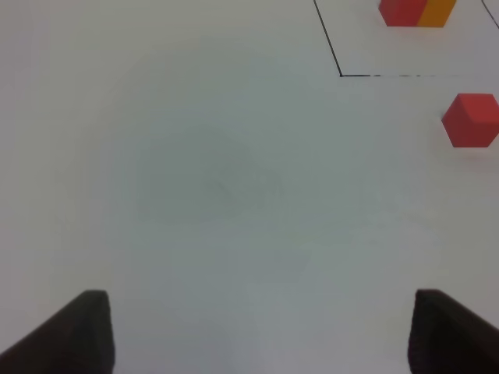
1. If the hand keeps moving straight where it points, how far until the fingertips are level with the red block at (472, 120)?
about 34.8 cm
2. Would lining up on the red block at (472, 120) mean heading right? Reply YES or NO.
YES
